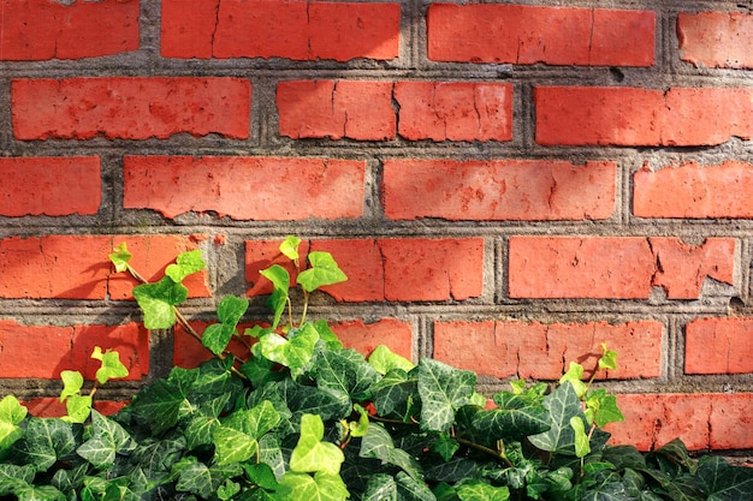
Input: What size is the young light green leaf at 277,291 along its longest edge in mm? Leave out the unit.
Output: 61
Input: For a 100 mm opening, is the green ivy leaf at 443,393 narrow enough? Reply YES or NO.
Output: YES.
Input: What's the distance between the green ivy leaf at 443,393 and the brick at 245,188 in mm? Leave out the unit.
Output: 295
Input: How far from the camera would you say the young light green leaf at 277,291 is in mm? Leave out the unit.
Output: 1019
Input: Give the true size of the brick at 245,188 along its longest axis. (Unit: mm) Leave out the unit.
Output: 245
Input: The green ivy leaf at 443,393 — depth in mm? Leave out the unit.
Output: 934
